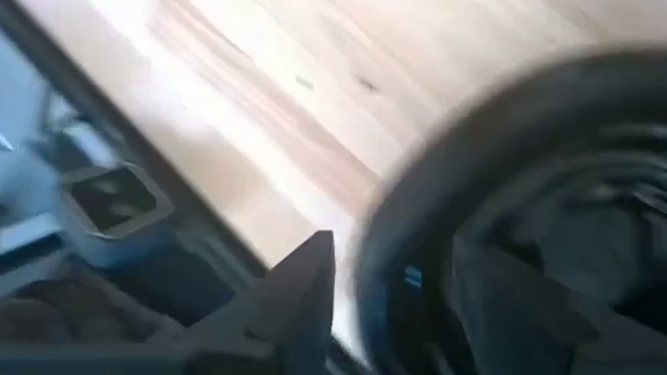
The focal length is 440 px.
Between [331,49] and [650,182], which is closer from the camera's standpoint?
[650,182]

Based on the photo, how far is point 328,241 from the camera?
94 millimetres

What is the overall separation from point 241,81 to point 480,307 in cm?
15.9

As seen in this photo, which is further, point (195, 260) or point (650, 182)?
point (195, 260)

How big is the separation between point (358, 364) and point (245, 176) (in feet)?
0.37

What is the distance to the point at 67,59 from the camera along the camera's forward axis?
278mm

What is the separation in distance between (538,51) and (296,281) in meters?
0.12

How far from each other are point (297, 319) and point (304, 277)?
0.01m

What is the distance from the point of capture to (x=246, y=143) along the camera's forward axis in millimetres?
219

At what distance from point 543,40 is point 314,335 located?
12.0cm

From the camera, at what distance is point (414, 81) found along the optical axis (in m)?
0.17

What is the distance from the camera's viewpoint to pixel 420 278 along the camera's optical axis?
16.2cm

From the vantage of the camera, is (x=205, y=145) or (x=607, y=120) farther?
(x=205, y=145)

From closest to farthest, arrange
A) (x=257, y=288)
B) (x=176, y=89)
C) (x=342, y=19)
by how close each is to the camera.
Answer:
(x=257, y=288) < (x=342, y=19) < (x=176, y=89)

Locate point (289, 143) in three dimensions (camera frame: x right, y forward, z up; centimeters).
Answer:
(-2.0, 20.5, 2.1)

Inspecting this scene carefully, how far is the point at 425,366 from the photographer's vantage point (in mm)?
165

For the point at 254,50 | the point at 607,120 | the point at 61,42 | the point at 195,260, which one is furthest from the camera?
the point at 61,42

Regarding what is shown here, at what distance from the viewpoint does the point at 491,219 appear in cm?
15.4

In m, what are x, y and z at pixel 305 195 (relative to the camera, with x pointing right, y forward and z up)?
(-0.013, 0.209, -0.004)

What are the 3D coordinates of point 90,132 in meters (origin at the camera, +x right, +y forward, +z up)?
(-0.148, 0.274, 0.034)

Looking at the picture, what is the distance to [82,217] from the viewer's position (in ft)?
0.72

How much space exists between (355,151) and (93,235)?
0.437 feet

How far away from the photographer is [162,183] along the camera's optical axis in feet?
0.81
